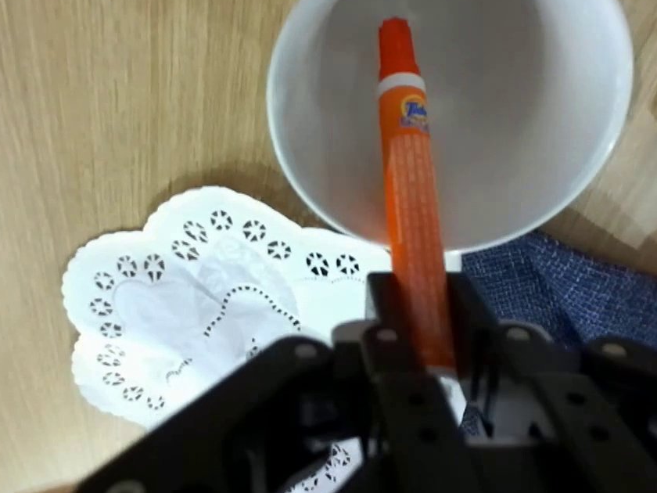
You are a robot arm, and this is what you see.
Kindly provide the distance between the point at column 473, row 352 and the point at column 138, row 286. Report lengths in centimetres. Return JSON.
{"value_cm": 20.6}
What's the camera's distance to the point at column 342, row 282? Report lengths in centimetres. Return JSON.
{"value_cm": 27.9}
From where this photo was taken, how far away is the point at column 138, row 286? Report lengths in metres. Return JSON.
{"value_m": 0.294}
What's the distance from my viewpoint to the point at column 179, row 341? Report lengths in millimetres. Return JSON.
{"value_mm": 310}
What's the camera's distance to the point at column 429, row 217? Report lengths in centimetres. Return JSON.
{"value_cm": 16.4}
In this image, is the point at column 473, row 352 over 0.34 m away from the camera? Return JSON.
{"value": false}
